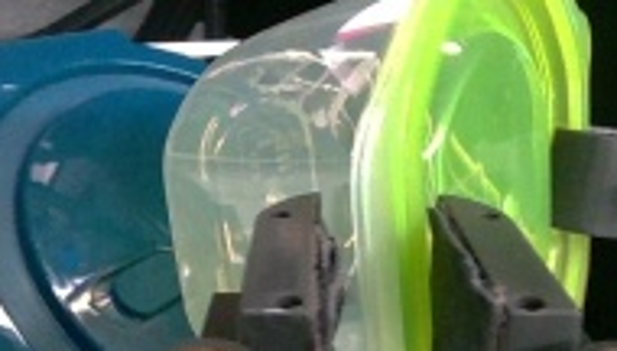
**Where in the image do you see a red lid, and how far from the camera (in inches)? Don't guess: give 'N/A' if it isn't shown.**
N/A

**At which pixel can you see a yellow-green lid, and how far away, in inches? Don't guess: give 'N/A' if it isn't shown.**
(x=475, y=151), 6.5 in

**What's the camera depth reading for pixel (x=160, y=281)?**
6.5 in

